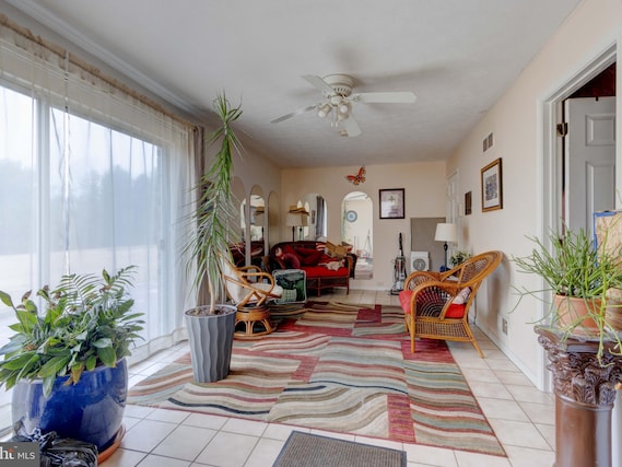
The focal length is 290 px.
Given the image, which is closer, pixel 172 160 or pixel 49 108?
pixel 49 108

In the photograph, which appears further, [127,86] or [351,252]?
[351,252]

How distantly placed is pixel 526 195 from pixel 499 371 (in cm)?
148

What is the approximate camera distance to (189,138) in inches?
121

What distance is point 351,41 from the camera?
1990 mm

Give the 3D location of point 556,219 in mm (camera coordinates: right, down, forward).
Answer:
(1775, -102, 2066)

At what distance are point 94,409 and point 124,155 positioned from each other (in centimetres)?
185

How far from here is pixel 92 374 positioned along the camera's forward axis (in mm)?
1444

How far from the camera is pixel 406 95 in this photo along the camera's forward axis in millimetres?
2227

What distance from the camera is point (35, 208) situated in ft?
5.85

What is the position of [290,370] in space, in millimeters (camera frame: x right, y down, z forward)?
(-175, 1159, 2453)

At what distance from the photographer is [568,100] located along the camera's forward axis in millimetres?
2013

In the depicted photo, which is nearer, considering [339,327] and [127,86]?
[127,86]

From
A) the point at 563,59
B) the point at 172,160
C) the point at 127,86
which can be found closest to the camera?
the point at 563,59

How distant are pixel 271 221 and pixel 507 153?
161 inches

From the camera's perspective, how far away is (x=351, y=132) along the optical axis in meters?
2.92

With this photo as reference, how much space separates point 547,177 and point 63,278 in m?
3.24

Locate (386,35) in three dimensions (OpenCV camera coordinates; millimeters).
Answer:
(505, -1322, 1927)

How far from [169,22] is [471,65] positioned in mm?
2215

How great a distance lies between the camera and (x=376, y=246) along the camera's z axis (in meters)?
5.89

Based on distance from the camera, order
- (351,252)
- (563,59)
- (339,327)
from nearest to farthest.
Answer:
(563,59), (339,327), (351,252)

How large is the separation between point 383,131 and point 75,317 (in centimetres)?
368

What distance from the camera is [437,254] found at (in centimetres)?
559
